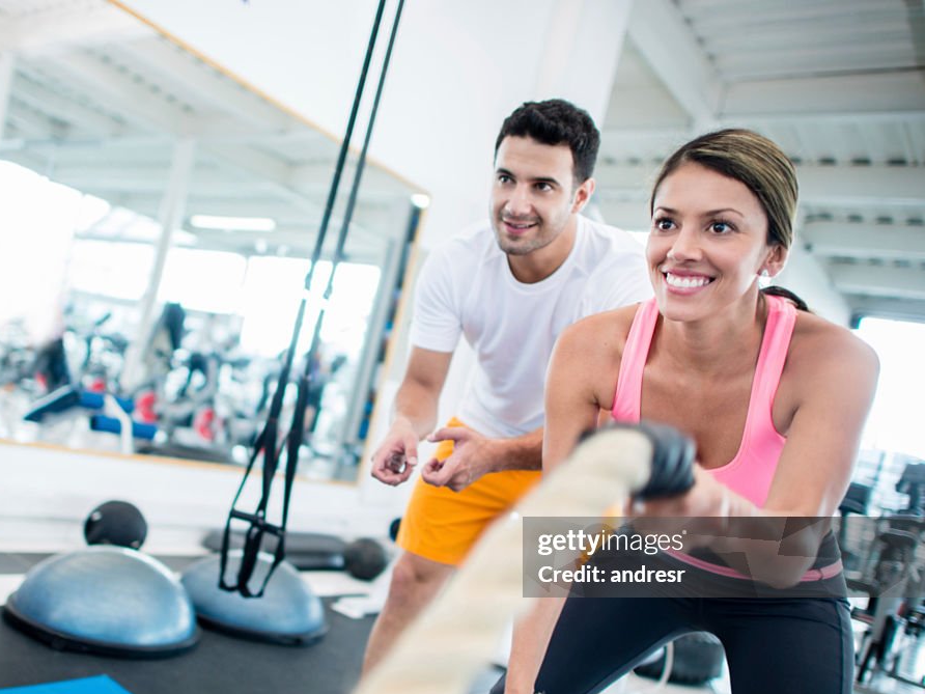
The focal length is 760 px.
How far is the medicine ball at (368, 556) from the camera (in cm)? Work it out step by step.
Endpoints: (343, 558), (389, 558)
Actual span ≈ 27.1 cm
Span in pixels = 389 − 343 = 46 px
Depth = focal length × actual span ÷ span in pixels = 760 × 27.1 ÷ 46 = 447.7 cm
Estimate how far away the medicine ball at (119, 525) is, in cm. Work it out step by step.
Endpoints: (83, 525), (148, 525)
Actual span ≈ 26.2 cm
Span in pixels = 148 − 83 = 65 px
Depth = focal length × actual span ÷ span in pixels = 760 × 26.2 ÷ 65 = 306.3 cm
